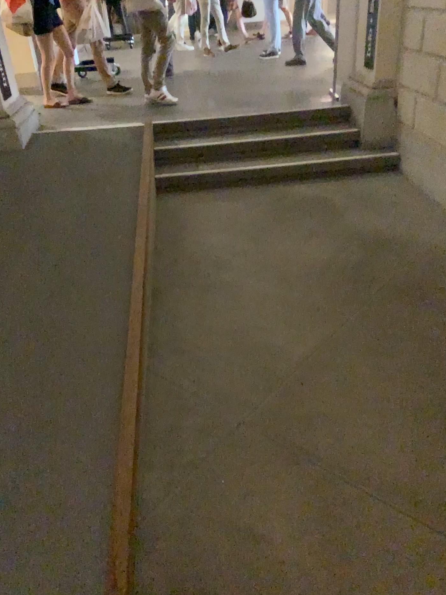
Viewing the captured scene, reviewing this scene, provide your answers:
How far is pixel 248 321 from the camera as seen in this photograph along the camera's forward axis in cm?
258

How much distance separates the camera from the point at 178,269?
10.2ft

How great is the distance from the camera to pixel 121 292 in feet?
8.32

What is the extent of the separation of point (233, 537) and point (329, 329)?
1.20 metres

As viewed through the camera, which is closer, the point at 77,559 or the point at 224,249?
the point at 77,559

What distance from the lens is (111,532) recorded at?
151 centimetres

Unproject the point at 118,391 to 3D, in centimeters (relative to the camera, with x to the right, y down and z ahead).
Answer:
(-41, 37, 199)

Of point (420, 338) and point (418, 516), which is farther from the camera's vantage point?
point (420, 338)

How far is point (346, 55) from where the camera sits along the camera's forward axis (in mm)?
4610

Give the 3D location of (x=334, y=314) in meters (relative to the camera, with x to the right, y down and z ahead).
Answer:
(0.57, 0.09, 2.60)

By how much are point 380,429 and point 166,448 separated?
80 cm

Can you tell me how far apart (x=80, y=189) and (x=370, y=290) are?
6.86 ft

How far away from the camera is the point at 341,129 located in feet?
14.9

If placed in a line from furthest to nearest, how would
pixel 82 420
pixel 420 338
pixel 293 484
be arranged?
pixel 420 338 → pixel 82 420 → pixel 293 484

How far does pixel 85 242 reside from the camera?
9.72 feet

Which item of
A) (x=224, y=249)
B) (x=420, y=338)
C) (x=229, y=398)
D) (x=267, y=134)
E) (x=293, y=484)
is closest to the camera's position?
(x=293, y=484)

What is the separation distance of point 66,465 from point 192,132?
3.59 meters

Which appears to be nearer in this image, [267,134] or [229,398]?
[229,398]

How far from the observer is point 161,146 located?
451cm

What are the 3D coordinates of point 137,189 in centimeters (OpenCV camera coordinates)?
(-59, -75, 351)

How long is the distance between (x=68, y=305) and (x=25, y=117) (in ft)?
8.08

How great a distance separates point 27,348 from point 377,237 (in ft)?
7.33

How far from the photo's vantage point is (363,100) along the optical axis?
4.35 metres
